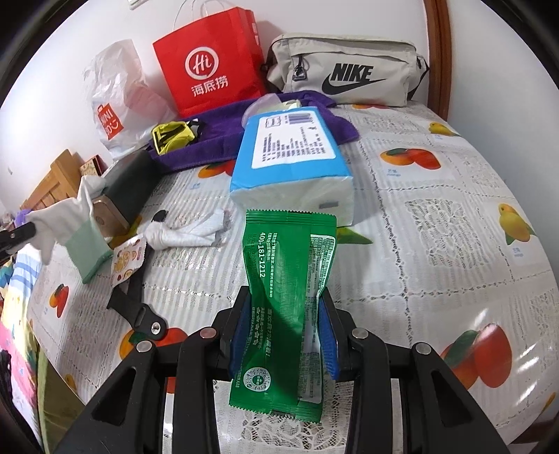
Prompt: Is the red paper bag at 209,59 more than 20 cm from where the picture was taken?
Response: yes

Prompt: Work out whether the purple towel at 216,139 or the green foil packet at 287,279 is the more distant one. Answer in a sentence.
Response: The purple towel is further away.

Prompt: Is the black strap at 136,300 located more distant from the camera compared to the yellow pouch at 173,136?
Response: no

